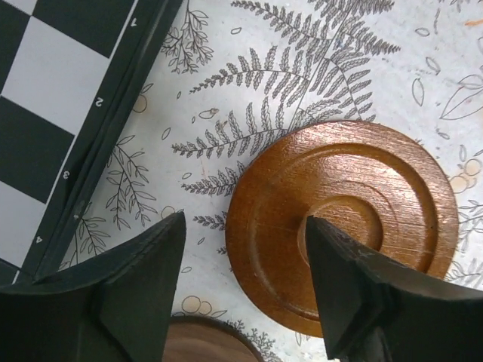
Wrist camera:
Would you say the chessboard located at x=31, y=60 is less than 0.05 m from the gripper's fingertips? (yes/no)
No.
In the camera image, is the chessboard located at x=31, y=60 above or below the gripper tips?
Above.
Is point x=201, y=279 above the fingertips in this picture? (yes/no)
No.
